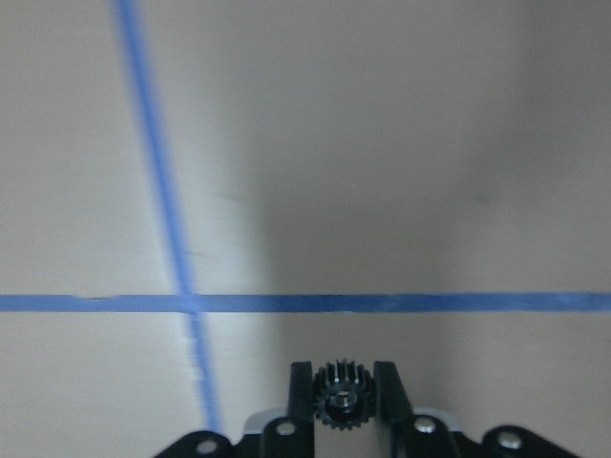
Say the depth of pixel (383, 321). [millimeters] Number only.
227
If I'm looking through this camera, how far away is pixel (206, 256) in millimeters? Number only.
228
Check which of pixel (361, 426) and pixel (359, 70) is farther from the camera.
pixel (359, 70)
